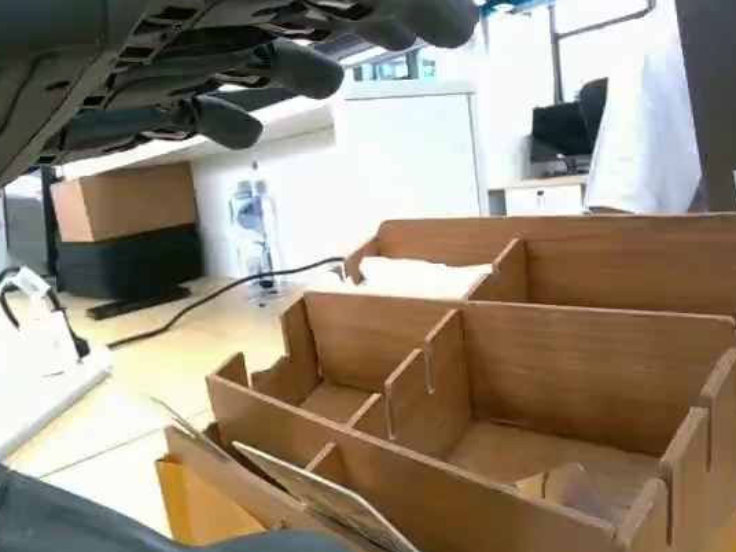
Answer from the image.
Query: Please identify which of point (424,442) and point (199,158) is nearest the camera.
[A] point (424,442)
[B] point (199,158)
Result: A
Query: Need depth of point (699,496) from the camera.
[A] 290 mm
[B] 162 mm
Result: B
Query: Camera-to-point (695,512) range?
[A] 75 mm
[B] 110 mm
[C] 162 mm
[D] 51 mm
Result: C
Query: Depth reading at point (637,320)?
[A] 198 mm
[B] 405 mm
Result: A
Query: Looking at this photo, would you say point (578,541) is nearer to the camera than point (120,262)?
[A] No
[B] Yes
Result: B
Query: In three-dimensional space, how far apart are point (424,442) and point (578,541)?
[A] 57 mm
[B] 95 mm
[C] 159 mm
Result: B
